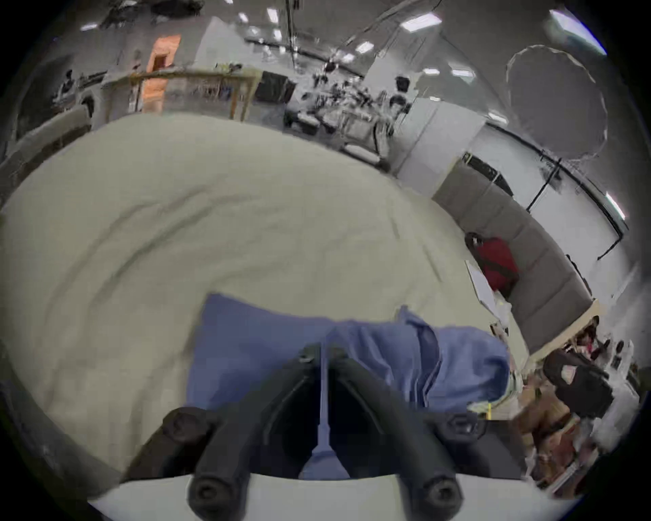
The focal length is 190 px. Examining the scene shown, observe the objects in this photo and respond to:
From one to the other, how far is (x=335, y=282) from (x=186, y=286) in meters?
0.17

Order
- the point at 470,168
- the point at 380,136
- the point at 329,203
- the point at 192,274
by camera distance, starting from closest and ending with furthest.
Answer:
the point at 192,274 < the point at 329,203 < the point at 470,168 < the point at 380,136

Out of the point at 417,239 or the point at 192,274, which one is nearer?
the point at 192,274

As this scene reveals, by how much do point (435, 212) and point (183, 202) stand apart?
2.788 ft

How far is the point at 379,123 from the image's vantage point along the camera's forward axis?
202.7cm

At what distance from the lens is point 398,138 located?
3140mm

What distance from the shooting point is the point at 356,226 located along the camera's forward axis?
0.35m

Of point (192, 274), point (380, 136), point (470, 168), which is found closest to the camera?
point (192, 274)

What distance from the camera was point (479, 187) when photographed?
81.3 centimetres

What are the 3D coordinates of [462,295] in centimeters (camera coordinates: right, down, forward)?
(32.2, 8.2, 37.6)

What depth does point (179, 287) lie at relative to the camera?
152 millimetres

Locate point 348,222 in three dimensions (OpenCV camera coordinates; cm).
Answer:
(4.1, -7.2, 35.2)

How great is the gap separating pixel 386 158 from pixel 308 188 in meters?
2.33

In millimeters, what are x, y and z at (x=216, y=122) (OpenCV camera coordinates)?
(-397, -502, 504)

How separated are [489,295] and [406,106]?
7.860 ft

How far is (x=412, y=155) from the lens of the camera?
2803 millimetres

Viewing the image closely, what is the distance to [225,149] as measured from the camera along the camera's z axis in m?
0.37

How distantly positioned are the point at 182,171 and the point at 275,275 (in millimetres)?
270

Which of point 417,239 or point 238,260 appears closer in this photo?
point 238,260

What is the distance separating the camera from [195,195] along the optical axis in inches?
9.24

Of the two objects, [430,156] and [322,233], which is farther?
[430,156]

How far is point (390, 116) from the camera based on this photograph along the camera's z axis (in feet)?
5.98

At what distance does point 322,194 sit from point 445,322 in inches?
13.44
